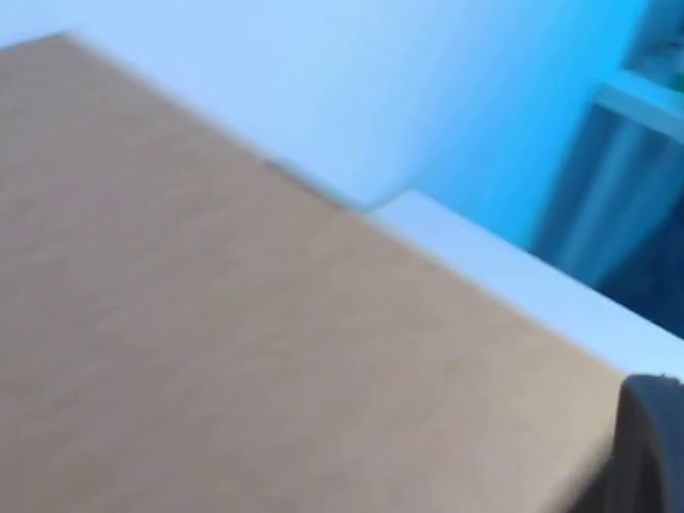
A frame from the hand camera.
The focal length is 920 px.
Query: I need the actual distance from pixel (491, 466) to pixel (599, 480), not the on-screen one.
Result: 1.7 in.
Query: Find the distance between pixel (599, 480) and the camera.
Result: 13.6 in.
Query: How far from pixel (320, 202) is pixel (87, 504)?
Result: 7.6 in.
Query: Farther one, pixel (491, 466) or pixel (172, 230)?
Result: Pixel (172, 230).
